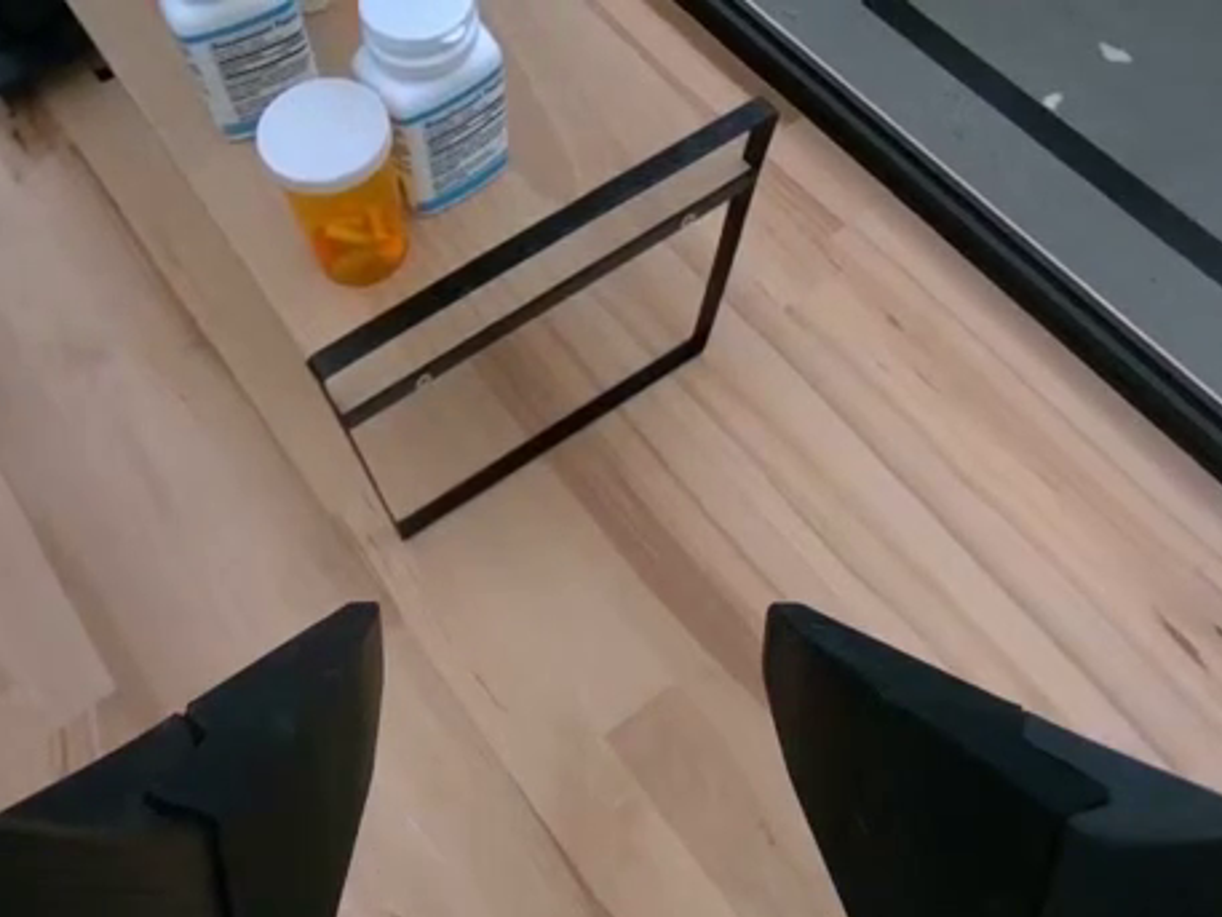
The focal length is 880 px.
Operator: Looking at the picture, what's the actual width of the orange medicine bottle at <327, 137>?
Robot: Just about 3.9 cm.
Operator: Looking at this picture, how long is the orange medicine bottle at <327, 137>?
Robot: That's around 7.3 cm.
